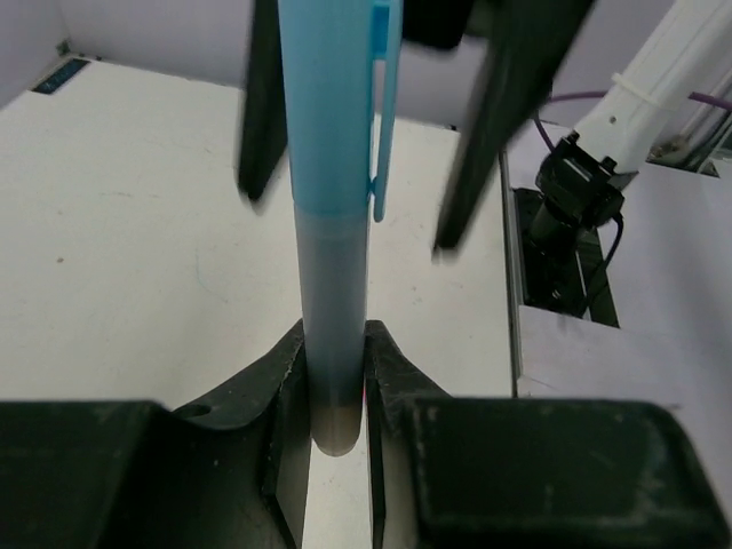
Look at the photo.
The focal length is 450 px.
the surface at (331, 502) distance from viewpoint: 14.0 in
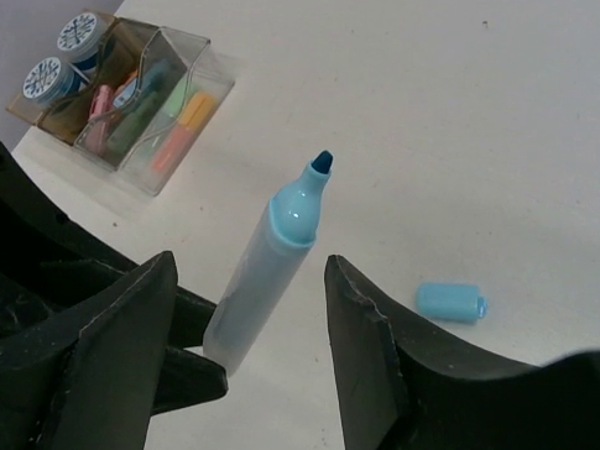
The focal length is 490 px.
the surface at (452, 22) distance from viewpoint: 17.7 in
